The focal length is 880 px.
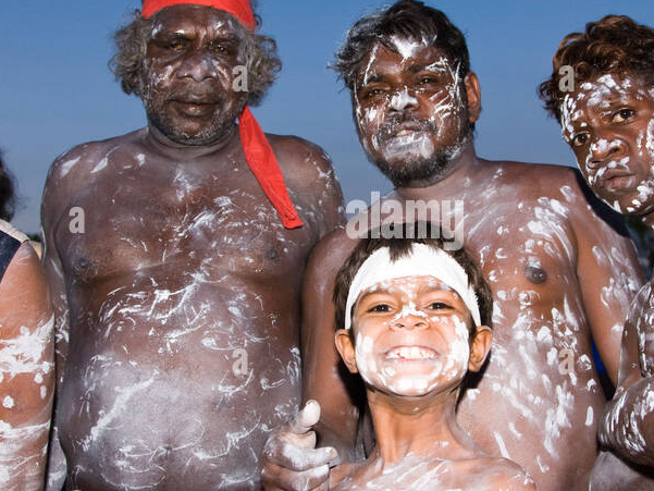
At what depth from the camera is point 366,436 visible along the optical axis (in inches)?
125

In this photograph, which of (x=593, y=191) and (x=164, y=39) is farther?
(x=164, y=39)

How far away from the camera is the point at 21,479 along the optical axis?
8.12 ft

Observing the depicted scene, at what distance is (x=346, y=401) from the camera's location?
123 inches

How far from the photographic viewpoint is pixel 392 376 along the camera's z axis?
2260 mm

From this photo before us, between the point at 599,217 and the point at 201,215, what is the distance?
1.51m

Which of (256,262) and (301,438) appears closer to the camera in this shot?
(301,438)

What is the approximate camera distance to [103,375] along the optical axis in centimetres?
323

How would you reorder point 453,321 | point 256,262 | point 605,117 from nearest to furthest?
point 453,321, point 605,117, point 256,262

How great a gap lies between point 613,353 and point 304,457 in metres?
1.26

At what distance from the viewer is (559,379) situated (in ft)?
9.36

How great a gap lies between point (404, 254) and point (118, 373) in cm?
132

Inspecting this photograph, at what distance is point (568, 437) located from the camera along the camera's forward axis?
280 centimetres

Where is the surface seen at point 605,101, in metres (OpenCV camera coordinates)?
(0.89, -0.46, 2.77)

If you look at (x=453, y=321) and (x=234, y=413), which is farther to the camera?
(x=234, y=413)

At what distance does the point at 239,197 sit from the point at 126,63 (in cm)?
86

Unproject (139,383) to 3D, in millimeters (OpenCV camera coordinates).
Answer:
(-659, 492, 3183)

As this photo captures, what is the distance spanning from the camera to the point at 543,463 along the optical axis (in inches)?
109

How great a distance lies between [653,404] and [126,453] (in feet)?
6.00

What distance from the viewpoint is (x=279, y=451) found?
2.38 m

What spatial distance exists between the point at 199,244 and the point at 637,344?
1642 mm

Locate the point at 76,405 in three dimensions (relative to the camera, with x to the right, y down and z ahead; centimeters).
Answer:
(-90, 58, 325)

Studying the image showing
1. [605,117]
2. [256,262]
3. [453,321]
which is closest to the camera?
[453,321]
